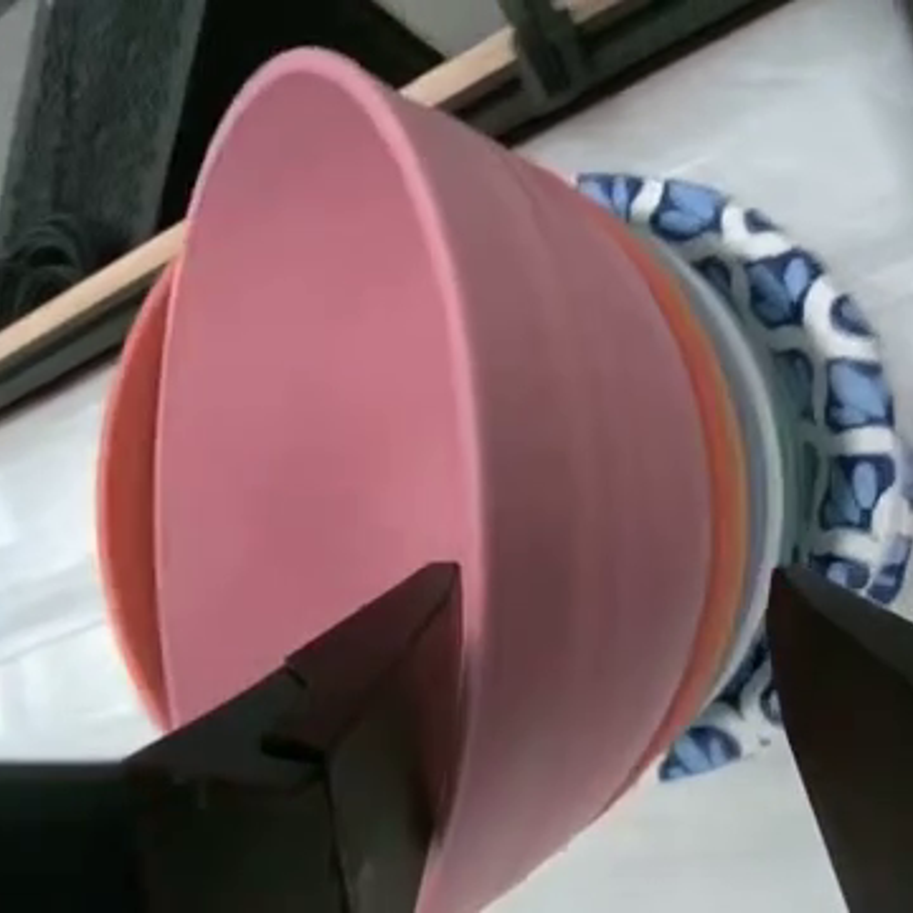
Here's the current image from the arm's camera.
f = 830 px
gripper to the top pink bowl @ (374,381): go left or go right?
left
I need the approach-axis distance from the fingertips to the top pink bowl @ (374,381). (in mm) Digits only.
99
